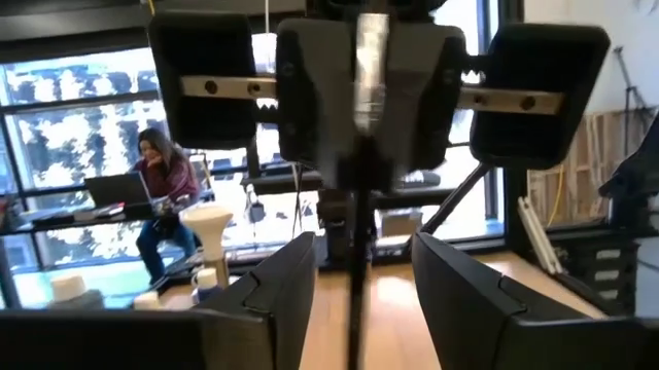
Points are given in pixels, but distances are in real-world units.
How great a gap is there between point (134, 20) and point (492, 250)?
3400 mm

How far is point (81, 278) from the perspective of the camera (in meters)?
0.350

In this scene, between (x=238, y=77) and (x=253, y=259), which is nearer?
(x=238, y=77)

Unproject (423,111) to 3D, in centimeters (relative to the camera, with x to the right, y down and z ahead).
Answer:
(3.7, -3.1, 13.4)

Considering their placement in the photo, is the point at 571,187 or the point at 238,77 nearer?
the point at 238,77

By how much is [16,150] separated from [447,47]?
433.1cm

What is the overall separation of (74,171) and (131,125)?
2.400 feet

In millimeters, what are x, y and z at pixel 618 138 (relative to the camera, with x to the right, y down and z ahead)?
(2676, -471, 3087)

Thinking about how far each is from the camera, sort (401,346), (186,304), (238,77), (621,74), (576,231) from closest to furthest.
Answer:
(238,77), (401,346), (186,304), (576,231), (621,74)

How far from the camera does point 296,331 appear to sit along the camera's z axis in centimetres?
7.8

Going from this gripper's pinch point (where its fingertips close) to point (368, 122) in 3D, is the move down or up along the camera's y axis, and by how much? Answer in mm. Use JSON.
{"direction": "up", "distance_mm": 37}

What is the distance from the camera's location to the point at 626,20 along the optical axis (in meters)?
2.832

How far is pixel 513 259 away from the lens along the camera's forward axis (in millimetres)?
650

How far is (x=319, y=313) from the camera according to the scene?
530 mm

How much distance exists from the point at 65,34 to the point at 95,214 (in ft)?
6.848

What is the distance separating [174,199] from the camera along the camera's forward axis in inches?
84.66

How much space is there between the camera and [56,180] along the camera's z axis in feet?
10.522

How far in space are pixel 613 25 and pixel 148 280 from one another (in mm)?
4647

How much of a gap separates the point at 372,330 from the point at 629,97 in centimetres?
378.7

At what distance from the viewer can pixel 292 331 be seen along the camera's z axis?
0.074 metres

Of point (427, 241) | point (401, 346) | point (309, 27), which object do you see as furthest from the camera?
point (401, 346)

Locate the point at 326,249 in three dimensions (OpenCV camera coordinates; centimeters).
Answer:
(-1.2, 12.6, 69.3)

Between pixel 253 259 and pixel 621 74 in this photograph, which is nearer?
pixel 253 259

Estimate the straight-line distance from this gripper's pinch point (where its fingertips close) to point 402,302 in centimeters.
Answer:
47.2

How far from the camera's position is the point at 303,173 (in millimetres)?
1156

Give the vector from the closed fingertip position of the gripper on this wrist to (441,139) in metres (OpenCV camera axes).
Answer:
(0.036, -0.040, 0.031)

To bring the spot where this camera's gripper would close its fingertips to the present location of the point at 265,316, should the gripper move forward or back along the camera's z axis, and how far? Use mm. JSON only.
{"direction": "back", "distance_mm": 53}
